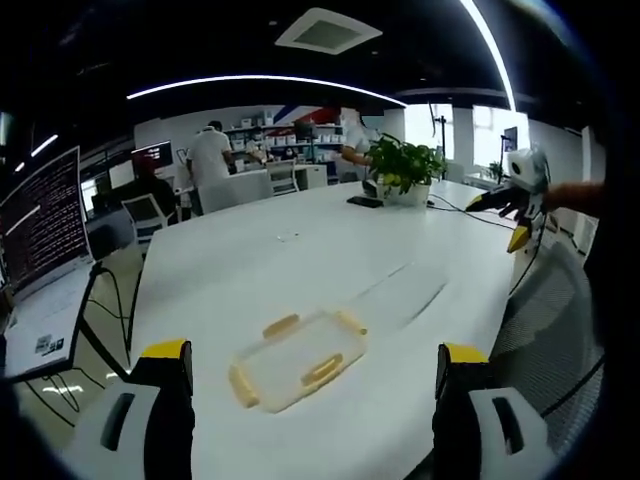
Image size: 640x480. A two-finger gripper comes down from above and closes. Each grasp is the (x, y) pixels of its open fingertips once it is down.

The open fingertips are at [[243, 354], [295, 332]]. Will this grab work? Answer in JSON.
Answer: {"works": false, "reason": "slips"}

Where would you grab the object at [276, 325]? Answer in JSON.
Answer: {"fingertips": [[257, 342], [308, 322]]}

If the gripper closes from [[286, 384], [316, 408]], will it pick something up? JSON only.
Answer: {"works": false, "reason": "slips"}

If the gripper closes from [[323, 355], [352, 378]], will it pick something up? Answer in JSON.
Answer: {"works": true}

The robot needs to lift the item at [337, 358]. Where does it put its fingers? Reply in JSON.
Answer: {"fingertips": [[310, 365], [340, 386]]}

